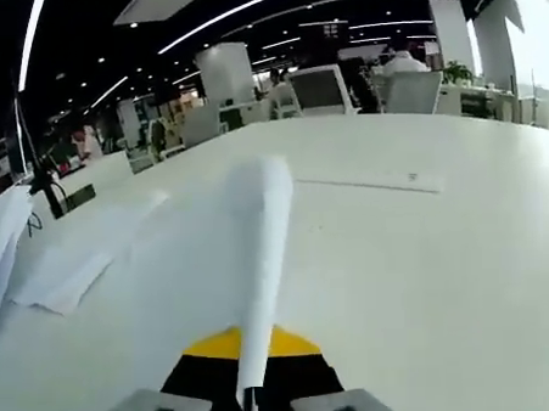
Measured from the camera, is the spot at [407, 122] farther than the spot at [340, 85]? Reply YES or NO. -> NO
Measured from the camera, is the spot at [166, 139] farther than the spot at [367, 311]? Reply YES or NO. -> YES
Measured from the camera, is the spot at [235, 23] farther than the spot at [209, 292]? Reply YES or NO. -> YES
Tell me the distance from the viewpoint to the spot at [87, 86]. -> About 4.26 metres
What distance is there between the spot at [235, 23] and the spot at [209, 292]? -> About 6.27 metres
